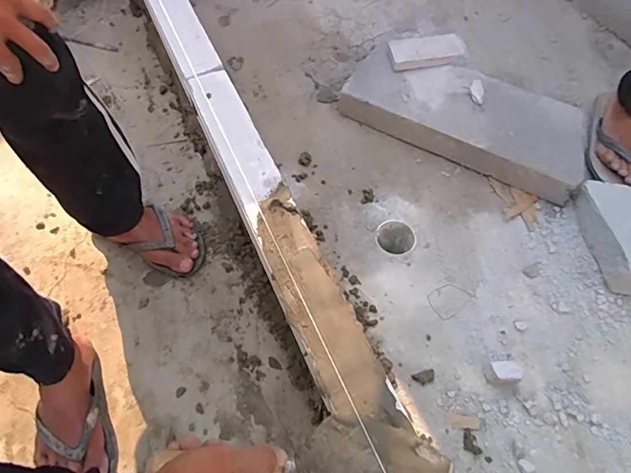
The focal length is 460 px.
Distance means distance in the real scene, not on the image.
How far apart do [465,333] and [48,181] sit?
73.8 centimetres

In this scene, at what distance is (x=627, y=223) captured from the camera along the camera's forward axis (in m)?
0.81

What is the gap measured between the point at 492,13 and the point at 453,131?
0.47m

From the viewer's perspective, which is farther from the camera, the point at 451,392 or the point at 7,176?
the point at 7,176

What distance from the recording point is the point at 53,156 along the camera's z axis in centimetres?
68.0

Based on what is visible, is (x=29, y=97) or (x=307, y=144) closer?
(x=29, y=97)

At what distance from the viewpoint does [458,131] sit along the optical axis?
94.0 centimetres

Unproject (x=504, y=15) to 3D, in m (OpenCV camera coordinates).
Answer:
(0.490, -0.573, 1.183)

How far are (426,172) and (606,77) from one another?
1.817 feet

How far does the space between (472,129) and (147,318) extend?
2.428ft

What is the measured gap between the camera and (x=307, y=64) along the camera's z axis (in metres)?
1.16

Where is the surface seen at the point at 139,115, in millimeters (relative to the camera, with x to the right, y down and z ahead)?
(-416, -286, 1084)

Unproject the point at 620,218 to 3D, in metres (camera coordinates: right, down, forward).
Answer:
(0.543, -0.032, 0.815)

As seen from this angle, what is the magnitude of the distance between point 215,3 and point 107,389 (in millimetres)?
1036

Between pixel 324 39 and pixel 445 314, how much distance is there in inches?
30.61

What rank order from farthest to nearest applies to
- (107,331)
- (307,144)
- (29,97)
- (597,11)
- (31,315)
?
(597,11), (307,144), (107,331), (31,315), (29,97)

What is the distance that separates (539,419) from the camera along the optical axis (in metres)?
0.73

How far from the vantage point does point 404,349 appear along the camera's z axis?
2.589 ft

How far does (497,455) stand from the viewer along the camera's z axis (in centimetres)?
70.4

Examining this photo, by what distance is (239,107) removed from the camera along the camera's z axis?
789 mm

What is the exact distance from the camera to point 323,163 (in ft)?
3.29

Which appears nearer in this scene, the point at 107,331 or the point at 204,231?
the point at 107,331

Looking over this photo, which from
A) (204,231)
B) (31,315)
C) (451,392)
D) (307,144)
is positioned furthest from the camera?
(307,144)
